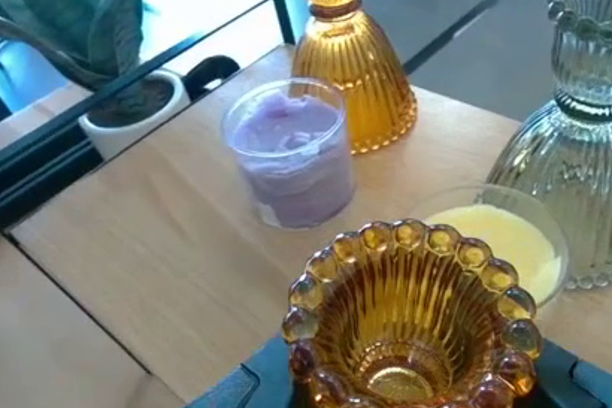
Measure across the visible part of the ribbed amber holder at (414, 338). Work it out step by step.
Actual size ≈ 3.7 cm
Edges: (290, 367), (532, 367)
Size in the image = 532 - 290 = 242 px
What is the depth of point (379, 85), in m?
0.226
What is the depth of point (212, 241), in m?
0.209
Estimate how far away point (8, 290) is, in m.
0.393
